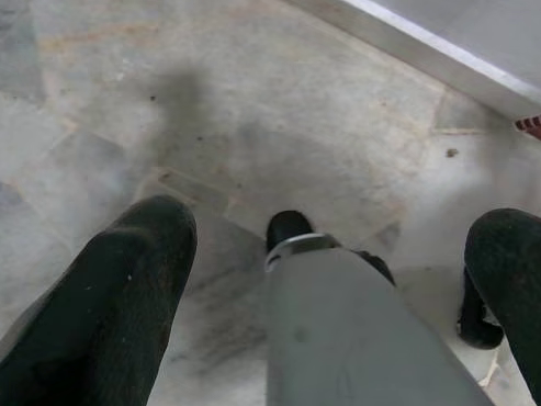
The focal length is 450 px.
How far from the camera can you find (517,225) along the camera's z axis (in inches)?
3.34

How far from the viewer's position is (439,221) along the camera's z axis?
65.5cm

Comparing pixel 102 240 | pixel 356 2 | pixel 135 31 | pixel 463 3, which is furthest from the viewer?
pixel 135 31

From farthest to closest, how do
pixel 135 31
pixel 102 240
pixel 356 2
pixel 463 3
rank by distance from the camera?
pixel 135 31
pixel 356 2
pixel 463 3
pixel 102 240

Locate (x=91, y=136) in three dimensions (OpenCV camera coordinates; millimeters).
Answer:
(-251, -95, 643)

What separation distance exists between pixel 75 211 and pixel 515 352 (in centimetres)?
64.8

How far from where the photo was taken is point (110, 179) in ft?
2.118

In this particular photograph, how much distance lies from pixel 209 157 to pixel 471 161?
0.392 metres

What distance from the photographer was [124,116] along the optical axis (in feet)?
2.107

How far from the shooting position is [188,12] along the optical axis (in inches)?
25.10

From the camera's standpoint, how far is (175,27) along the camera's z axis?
0.638 meters

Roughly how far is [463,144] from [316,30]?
0.917ft

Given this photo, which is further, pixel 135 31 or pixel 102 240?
pixel 135 31

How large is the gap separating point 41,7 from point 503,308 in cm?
72.6

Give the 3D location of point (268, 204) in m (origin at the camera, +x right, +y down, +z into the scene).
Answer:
(-0.002, 0.001, 0.650)

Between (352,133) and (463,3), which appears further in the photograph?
(352,133)

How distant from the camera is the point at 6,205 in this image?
2.116ft

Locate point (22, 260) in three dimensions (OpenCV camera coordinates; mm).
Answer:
(-345, 80, 649)

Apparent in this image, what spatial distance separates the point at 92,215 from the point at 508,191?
24.23 inches

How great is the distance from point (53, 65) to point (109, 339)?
2.220ft

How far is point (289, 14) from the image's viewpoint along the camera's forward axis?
639 millimetres

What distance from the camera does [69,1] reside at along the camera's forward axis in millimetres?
636
